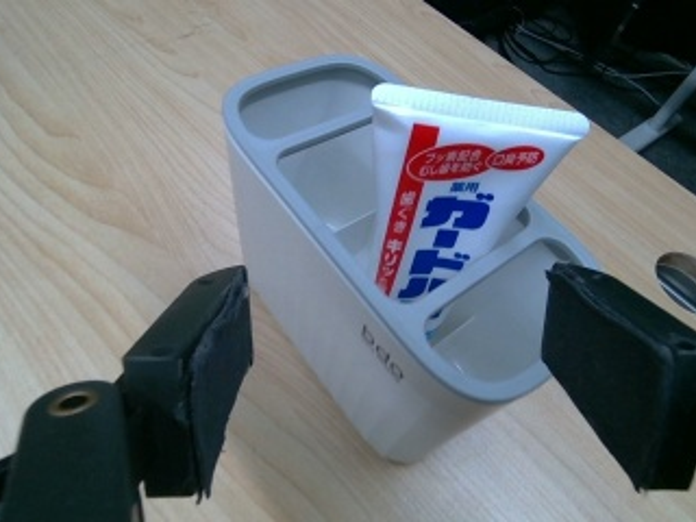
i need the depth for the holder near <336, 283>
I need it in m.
Approx. 0.151 metres

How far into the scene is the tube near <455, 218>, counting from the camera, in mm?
Approx. 143 millimetres

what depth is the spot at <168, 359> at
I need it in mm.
Approx. 64 millimetres

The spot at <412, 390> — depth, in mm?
Approx. 146 millimetres

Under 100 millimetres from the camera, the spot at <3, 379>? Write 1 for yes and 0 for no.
0

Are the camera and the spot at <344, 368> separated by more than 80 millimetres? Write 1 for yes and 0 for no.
1

